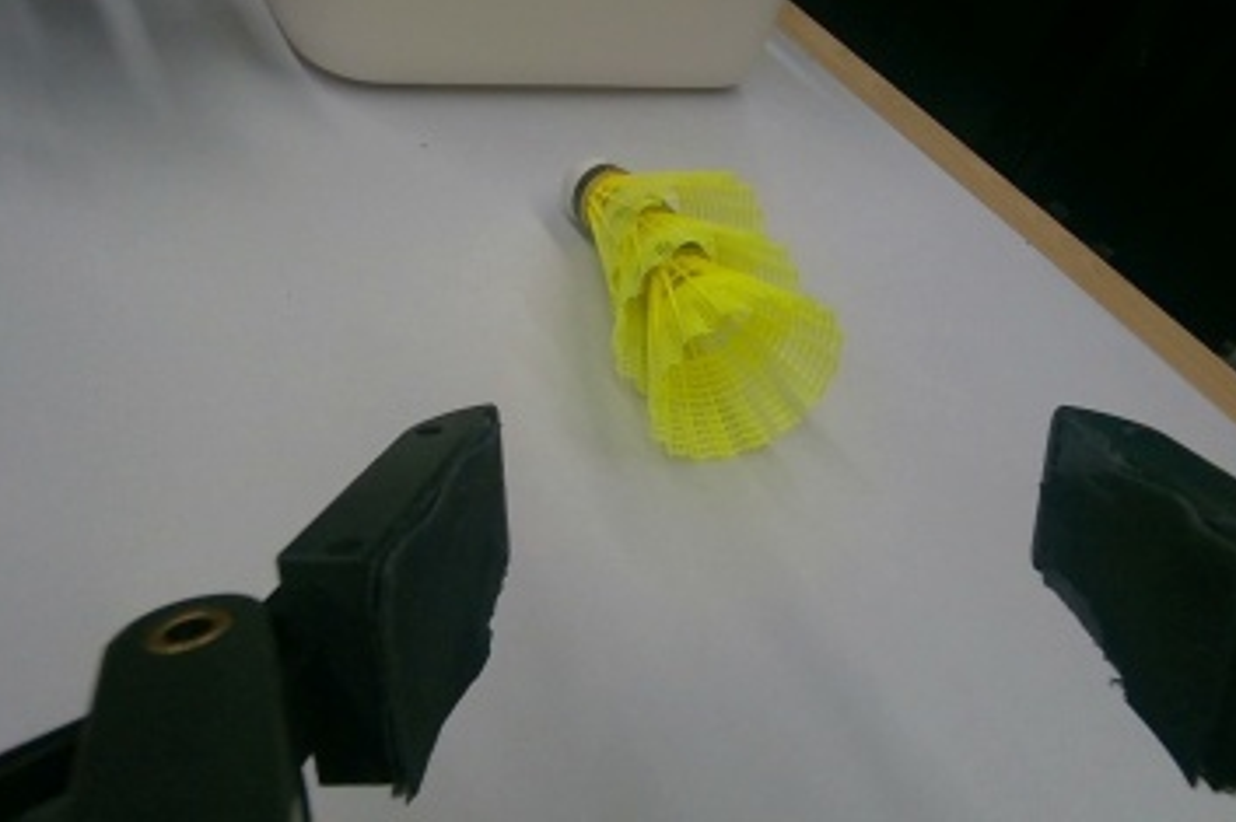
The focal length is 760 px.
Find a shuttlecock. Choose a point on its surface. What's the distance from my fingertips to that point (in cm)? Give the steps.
Where the fingertips would meet: at (766, 446), depth ≈ 11.2 cm
Shuttlecock: at (751, 393), depth ≈ 25.8 cm
Forward = object depth - fingertip depth = 25.8 - 11.2 = 14.6 cm
Right of the fingertips ≈ 0.6 cm
Down from the fingertips ≈ -0.9 cm
Distance = sqrt(forward^2 + right^2 + down^2) = sqrt(14.6^2 + 0.6^2 + (-0.9)^2) = 14.6 cm
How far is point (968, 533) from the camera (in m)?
0.264
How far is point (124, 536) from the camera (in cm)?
17.5
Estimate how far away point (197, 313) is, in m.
0.223
